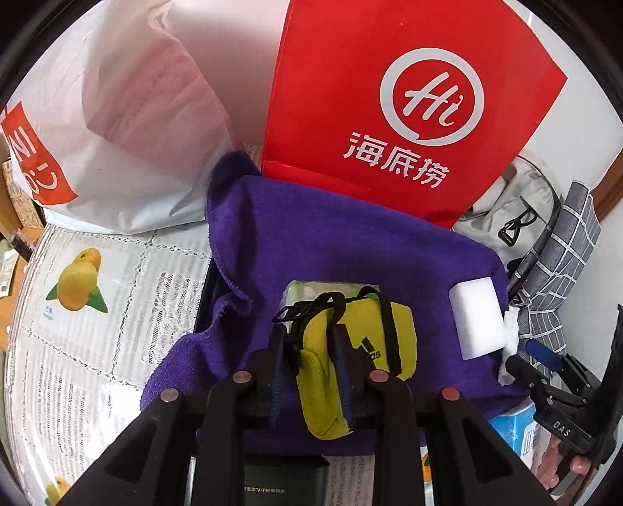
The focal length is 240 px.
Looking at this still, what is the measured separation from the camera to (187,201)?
17.3cm

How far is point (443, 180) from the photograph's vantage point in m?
0.186

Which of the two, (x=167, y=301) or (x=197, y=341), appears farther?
(x=167, y=301)

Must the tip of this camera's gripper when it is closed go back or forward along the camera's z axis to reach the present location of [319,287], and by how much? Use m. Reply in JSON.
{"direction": "forward", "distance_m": 0.041}

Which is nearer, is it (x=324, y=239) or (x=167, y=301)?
(x=167, y=301)

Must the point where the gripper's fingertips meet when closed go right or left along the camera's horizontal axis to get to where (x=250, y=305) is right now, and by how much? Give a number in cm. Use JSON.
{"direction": "left", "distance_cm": 4.0}

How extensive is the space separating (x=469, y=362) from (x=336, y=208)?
0.215 metres

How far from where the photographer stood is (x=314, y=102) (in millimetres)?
141

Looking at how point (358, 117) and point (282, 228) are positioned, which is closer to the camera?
point (358, 117)

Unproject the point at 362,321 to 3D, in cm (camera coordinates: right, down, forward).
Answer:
(3.6, 3.3, 15.3)

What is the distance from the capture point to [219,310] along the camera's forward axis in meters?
0.133

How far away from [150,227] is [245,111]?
7.09 inches

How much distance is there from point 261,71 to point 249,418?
0.298m

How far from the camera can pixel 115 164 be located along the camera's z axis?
9.6 cm

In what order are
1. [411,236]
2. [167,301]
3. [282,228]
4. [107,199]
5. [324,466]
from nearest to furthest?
[324,466] < [107,199] < [167,301] < [282,228] < [411,236]

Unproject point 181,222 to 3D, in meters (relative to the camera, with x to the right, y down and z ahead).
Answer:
(-0.111, -0.042, 0.188)

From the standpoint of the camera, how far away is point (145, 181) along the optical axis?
0.419 ft

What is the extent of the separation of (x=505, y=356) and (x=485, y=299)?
0.071 meters

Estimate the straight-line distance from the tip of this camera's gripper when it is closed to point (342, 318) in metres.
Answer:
0.031

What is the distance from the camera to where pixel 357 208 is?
217mm

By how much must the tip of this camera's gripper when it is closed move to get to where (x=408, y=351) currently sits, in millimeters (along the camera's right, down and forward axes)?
(70, 21, 18)

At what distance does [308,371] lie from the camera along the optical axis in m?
0.115

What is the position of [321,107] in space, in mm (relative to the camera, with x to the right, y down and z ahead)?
(10, -118, 144)

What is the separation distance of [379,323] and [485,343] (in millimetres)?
137

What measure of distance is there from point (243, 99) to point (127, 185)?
184 mm

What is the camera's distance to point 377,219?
222 mm

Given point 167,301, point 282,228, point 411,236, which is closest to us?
point 167,301
